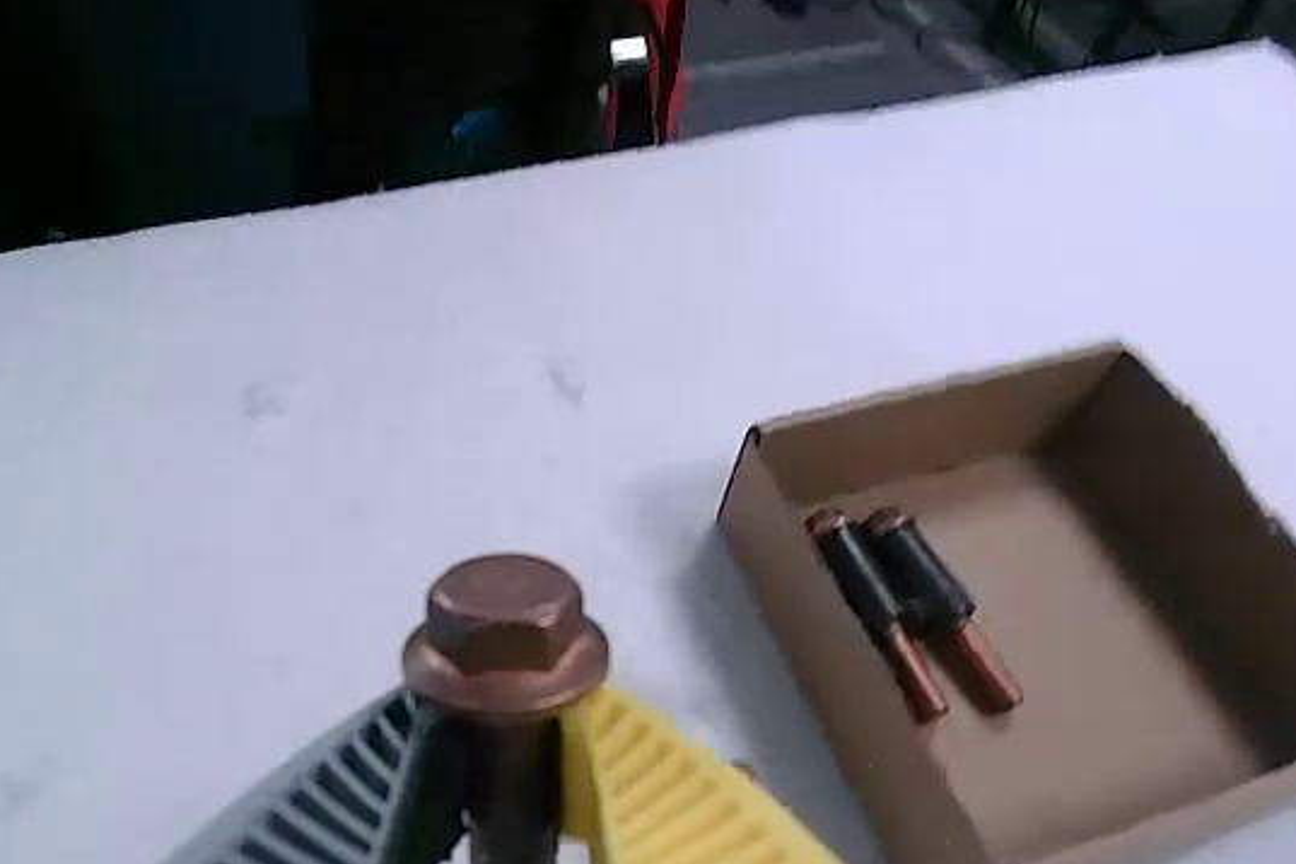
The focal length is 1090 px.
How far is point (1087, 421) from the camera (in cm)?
41.0
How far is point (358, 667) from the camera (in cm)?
33.5
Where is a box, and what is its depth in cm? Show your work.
Location: (1157, 614)
Opposite edges: (812, 704), (1263, 511)
Span in pixels = sqrt((1263 - 812)^2 + (704 - 511)^2) = 491 px
Actual span: about 16.5 cm
Depth = focal length * actual span / span in pixels = 1090 * 16.5 / 491 = 36.6 cm
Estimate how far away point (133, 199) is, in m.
0.481
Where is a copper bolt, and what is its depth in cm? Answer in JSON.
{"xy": [508, 650], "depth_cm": 11.0}
